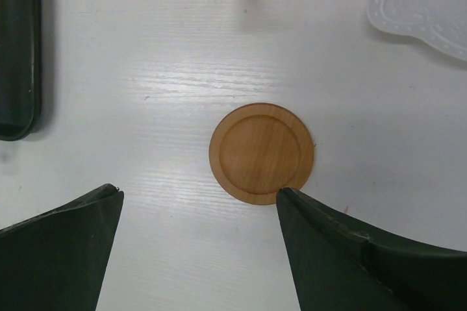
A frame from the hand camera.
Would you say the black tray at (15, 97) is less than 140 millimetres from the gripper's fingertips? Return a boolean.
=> False
